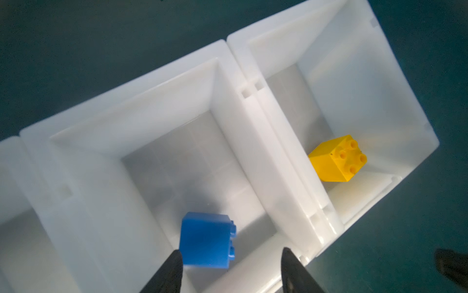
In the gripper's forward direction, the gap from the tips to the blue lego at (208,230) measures 1.3 inches.
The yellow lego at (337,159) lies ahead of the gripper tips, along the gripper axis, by 3.0 inches.
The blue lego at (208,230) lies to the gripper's left.
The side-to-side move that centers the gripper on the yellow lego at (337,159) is 4.0 inches to the right.
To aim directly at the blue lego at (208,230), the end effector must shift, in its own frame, down.
